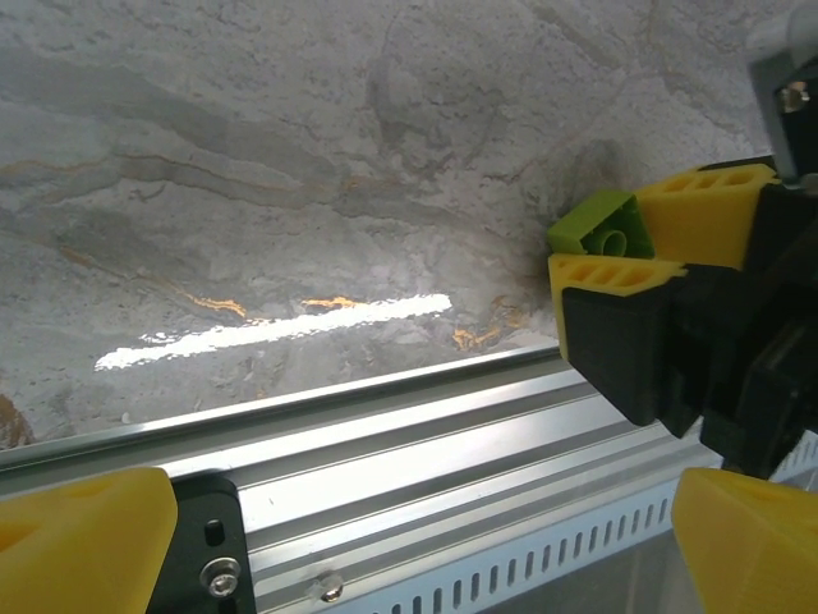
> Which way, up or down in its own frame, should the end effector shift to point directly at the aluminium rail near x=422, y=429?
Down.
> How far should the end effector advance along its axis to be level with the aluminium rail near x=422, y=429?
~10.1 centimetres.
